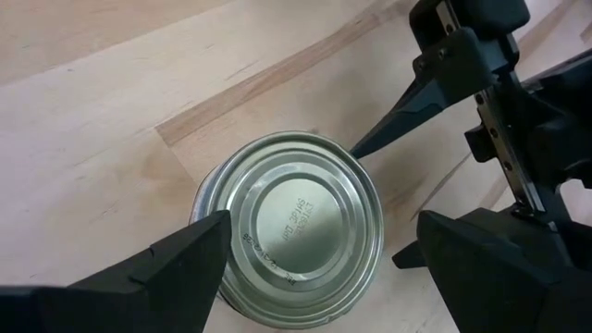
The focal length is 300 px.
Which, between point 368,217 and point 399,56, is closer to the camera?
point 368,217

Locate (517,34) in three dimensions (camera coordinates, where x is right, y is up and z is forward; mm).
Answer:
(214, 132, 290)

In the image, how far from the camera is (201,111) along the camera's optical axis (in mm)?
157

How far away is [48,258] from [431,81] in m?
0.187

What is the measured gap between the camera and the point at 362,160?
19.2cm

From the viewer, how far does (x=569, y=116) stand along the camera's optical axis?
13.3cm

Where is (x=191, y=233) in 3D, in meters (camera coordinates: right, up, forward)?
(-0.030, -0.018, 0.084)

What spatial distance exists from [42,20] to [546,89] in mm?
235

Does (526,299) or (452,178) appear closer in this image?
(526,299)

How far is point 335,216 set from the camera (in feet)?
0.423

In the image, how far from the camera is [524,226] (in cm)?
15.7

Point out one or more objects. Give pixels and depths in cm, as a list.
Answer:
- flat food can (296, 222): 12.2 cm

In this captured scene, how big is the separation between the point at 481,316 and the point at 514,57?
122 mm

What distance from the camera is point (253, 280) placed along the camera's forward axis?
11.3cm

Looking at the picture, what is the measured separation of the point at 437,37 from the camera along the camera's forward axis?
0.176m

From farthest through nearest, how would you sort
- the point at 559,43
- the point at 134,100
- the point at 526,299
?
the point at 559,43 → the point at 134,100 → the point at 526,299

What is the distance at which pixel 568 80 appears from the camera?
132 mm
